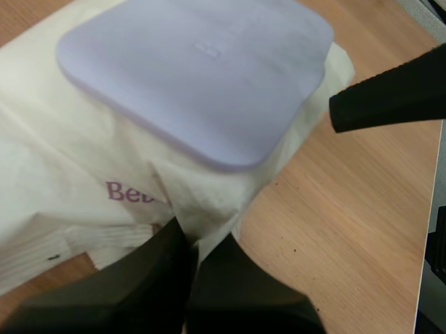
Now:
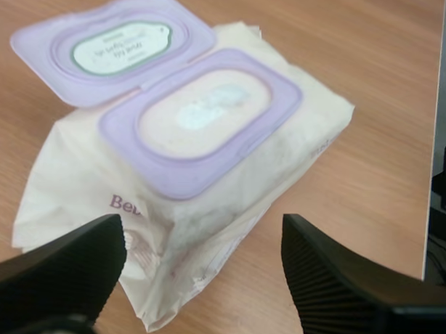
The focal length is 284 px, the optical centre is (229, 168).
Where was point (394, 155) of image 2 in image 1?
[395, 199]
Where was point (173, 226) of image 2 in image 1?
moved
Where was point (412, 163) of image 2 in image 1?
[411, 213]
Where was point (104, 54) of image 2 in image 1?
out of view
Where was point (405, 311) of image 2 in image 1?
on the gripper
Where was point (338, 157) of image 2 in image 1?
[341, 183]
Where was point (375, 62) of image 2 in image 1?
hidden
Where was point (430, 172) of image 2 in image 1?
[427, 228]
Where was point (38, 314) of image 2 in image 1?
on the gripper
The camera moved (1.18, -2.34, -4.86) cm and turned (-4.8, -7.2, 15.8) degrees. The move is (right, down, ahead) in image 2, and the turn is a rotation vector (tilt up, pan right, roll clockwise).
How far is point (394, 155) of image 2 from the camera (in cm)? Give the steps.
Same point in image 1: (395, 199)
Lens distortion: small
Corrected for the turn = (395, 199) rotated by (4.8, 7.2, -15.8) degrees = (446, 121)
Shift in x = 446 - 394 = 52 px
Pixels from centre = 446 - 229 = 217 px
Depth = (focal length * move right - pixels from centre * move ahead) / shift = (284 * 1.18 - 217 * (-4.86)) / 52 = (335.12 - (-1054.62)) / 52 = 1389.74 / 52 = 26.7 cm
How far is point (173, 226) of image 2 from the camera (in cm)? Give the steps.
Same point in image 1: it moved, so can't triangulate
Depth by eye: about 11.6 cm
